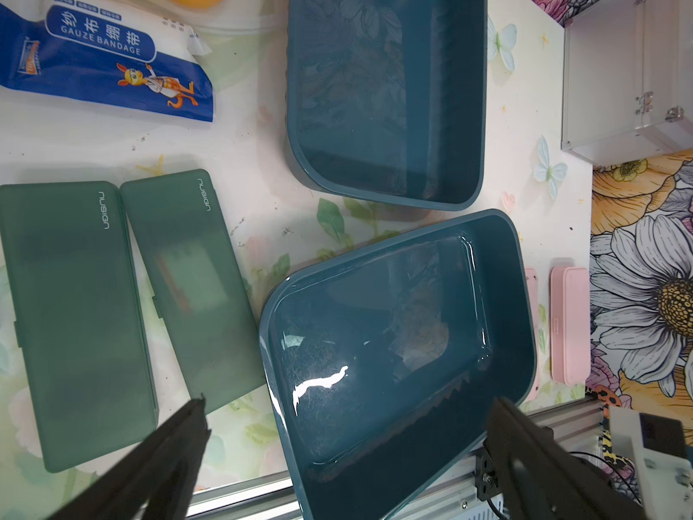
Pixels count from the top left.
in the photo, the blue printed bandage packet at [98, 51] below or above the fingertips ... above
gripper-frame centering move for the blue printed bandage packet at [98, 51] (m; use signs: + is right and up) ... -0.19, 0.11
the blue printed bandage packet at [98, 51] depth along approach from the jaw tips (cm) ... 19
